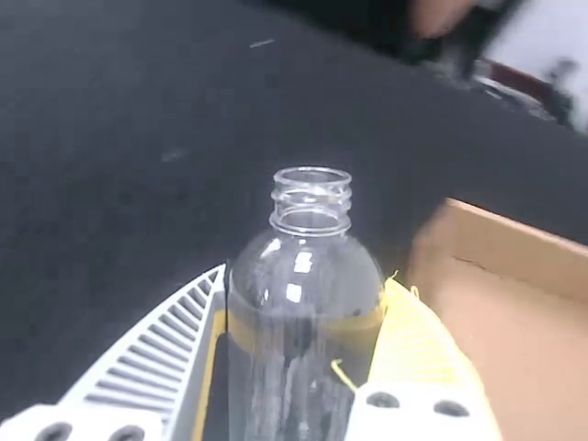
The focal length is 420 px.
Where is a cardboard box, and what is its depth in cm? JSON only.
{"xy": [514, 284], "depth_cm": 30.4}
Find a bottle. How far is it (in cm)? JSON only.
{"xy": [307, 304], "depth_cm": 10.5}
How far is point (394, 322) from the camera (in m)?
0.109
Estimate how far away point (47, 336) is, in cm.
24.1
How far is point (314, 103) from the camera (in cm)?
38.7
